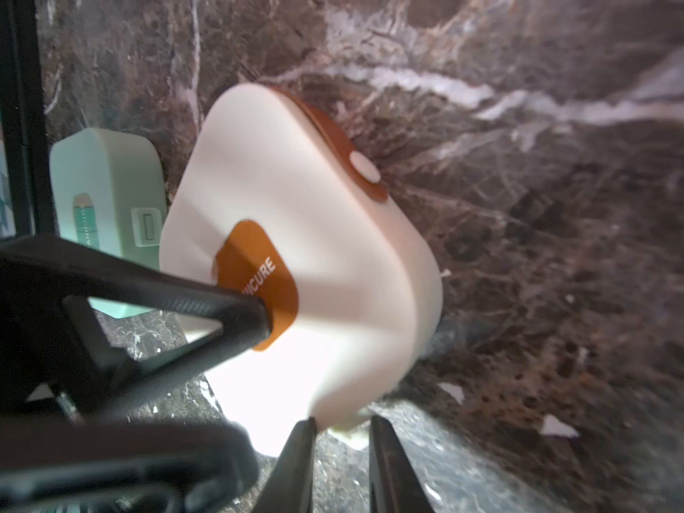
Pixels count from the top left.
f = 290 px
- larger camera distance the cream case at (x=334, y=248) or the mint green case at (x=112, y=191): the mint green case
